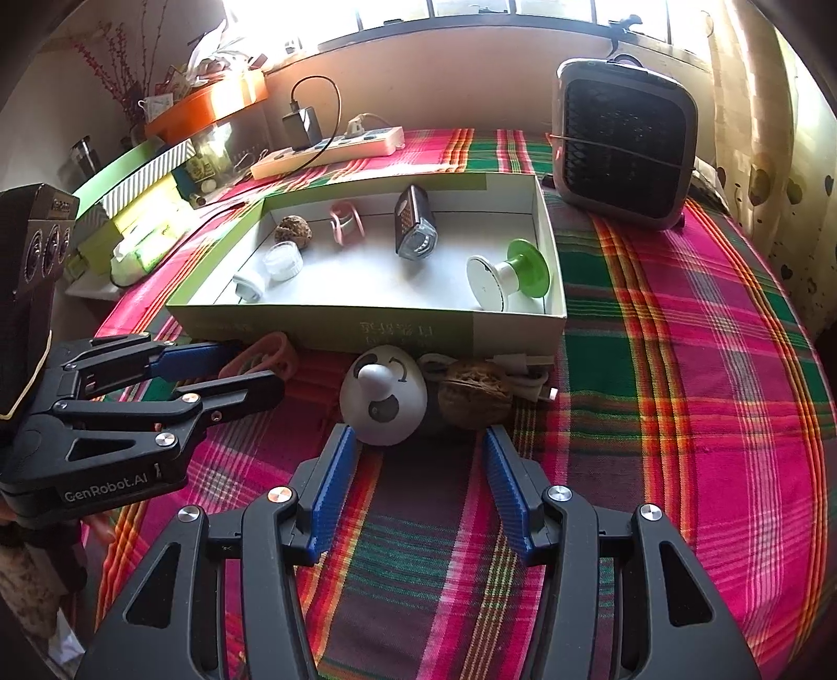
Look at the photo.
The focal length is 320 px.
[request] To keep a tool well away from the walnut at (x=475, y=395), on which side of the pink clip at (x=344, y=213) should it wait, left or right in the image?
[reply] left
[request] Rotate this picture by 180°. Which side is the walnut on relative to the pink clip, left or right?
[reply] left
